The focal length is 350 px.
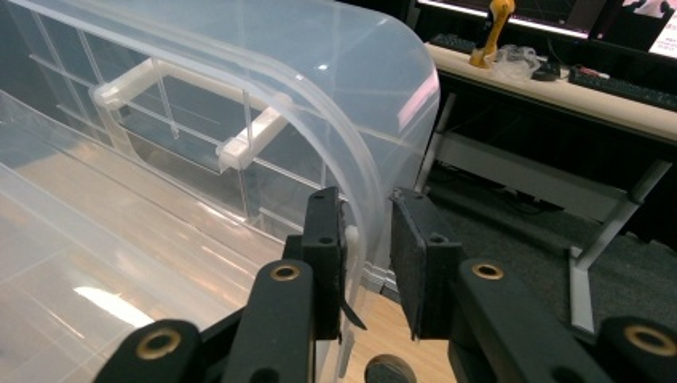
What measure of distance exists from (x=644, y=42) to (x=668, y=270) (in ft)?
3.51

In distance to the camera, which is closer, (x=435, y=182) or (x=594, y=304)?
(x=594, y=304)

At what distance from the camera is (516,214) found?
5.661ft

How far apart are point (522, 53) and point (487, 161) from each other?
571 mm

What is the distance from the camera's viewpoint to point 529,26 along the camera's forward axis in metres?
1.15

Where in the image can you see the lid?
(376, 200)

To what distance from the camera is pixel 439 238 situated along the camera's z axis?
0.08m

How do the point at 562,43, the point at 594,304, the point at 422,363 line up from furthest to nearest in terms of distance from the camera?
the point at 594,304, the point at 562,43, the point at 422,363

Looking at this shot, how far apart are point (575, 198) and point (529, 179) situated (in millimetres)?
182

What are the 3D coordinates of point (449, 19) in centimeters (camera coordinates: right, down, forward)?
(40.8, -62.8, 126.5)

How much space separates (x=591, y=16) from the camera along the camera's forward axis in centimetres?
108.9

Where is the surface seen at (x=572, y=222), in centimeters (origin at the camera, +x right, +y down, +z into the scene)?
(118.0, 15.8, 173.5)

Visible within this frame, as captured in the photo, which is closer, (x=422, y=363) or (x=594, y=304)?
(x=422, y=363)

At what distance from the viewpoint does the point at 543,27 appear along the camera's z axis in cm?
113.2

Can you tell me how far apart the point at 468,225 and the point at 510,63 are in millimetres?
830

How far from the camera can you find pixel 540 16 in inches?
45.13

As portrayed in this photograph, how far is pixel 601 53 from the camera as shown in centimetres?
111.6

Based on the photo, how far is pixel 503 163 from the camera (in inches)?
56.48
